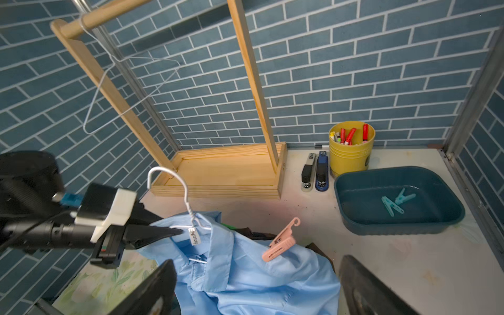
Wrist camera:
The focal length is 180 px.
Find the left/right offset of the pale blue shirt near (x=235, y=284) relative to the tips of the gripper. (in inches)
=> Left: 1.3 inches.
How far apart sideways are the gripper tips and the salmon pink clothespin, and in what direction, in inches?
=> Right: 1.7 inches.
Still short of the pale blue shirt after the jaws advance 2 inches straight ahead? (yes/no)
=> Yes.
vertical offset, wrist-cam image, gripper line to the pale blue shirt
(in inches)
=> Down: 8.1 inches.
